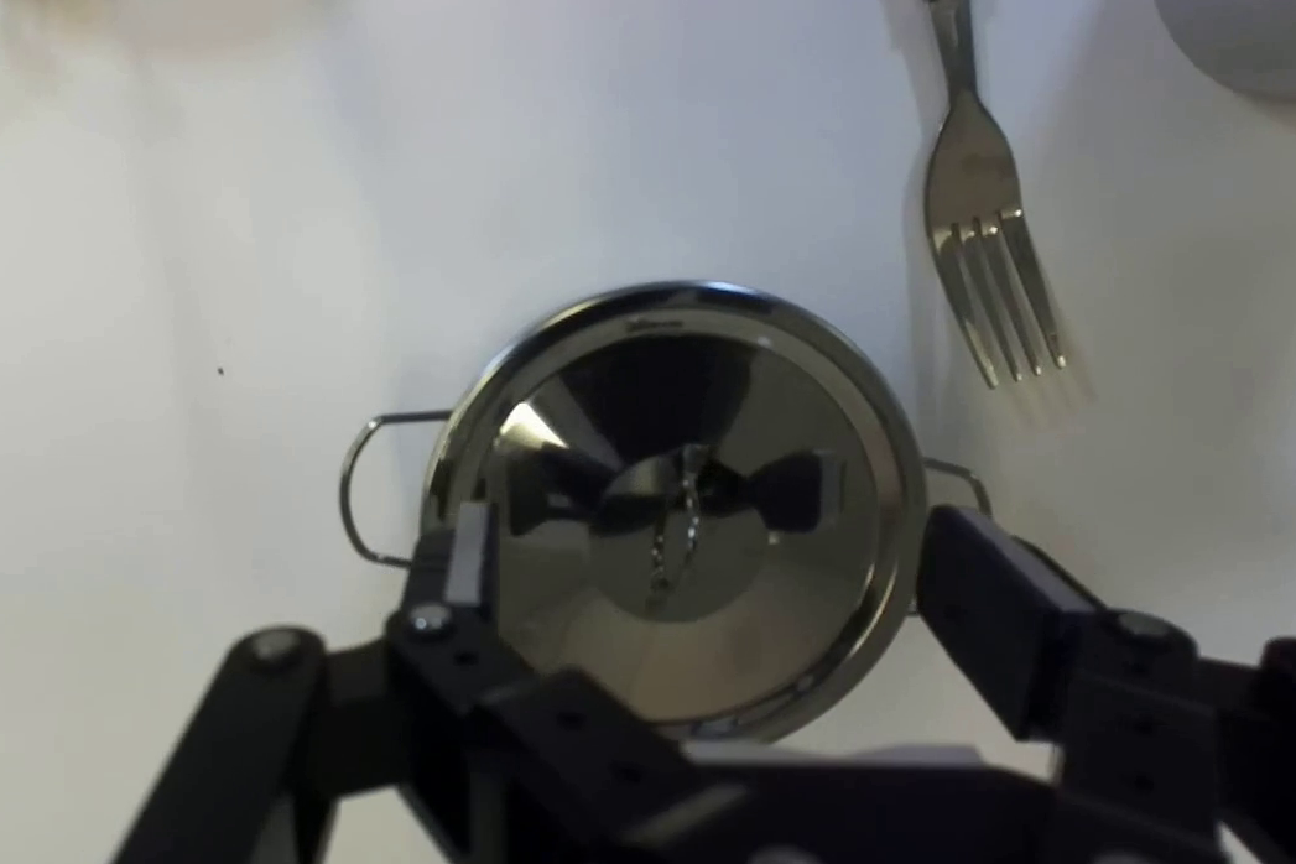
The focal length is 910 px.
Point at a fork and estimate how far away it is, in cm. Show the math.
Position in the image: (977, 230)
Edge pixels: (925, 203), (1017, 179)
Size in the image = √((1017 - 925)² + (203 - 179)²) = 95 px
Actual size ≈ 2.3 cm
Distance = focal length · actual size / size in the image = 910 · 2.3 / 95 = 22.0 cm
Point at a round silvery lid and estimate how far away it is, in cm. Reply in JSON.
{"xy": [680, 437], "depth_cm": 19.4}
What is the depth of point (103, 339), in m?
0.236
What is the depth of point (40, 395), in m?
0.240
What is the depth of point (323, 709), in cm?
10.6
